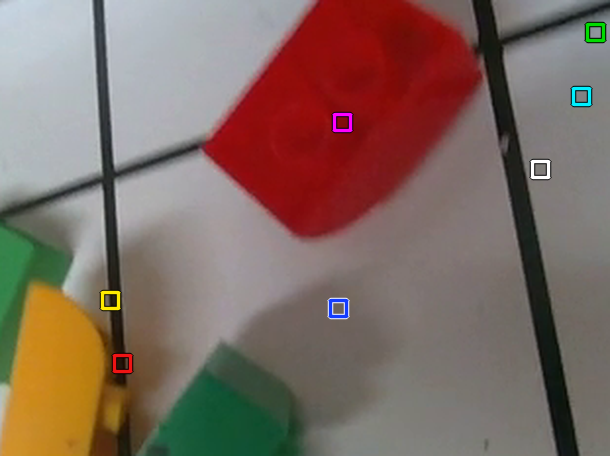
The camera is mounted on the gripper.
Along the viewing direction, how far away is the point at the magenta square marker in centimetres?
Approximately 15.3 cm
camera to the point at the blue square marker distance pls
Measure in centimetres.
Approximately 16.7 cm
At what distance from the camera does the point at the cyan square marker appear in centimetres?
Approximately 15.8 cm
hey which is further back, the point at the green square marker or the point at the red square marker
The point at the red square marker
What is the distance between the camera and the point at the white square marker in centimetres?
Approximately 15.8 cm
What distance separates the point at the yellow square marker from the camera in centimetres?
Approximately 19.4 cm
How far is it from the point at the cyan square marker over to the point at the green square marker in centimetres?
Approximately 1.3 cm
